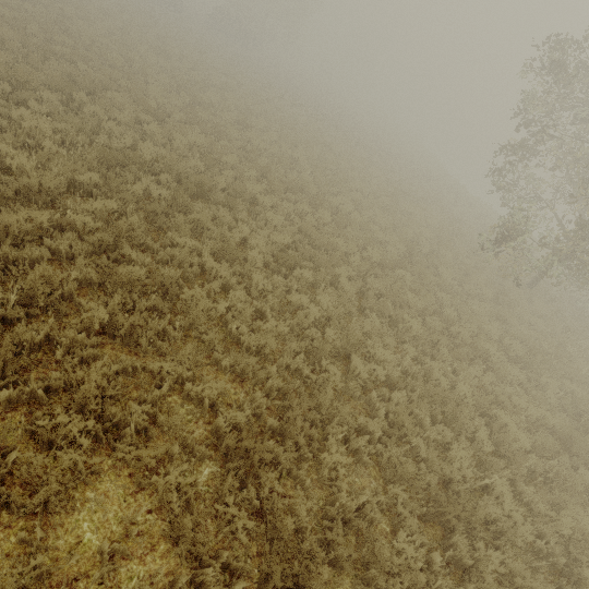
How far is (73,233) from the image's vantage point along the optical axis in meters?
5.98

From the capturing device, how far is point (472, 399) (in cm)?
822

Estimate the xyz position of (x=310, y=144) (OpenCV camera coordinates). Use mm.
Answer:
(845, -8456, 19683)

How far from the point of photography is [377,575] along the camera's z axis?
14.1 ft

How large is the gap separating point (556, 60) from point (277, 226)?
531 inches

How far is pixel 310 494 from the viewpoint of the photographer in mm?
4852

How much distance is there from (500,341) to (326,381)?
783cm

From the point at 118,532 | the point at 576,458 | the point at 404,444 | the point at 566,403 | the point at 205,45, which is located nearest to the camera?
the point at 118,532

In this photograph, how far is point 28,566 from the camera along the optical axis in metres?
2.82

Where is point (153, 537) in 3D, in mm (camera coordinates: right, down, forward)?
(-1540, 2633, 3723)

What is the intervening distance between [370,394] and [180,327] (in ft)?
12.4

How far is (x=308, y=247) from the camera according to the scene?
997 centimetres

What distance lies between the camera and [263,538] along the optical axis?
4.07m

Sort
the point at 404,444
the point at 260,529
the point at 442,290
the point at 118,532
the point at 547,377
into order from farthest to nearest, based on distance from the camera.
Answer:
the point at 442,290 > the point at 547,377 > the point at 404,444 > the point at 260,529 > the point at 118,532

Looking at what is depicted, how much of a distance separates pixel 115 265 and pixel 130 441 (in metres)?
3.38

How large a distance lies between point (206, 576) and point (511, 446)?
6.67m

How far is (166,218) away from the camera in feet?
25.5

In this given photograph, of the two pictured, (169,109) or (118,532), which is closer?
(118,532)

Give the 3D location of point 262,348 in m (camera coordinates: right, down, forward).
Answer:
(-0.60, 0.98, 6.34)

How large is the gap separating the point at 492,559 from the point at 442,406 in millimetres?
2624

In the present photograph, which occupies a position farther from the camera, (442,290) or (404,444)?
(442,290)

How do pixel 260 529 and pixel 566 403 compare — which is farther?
pixel 566 403
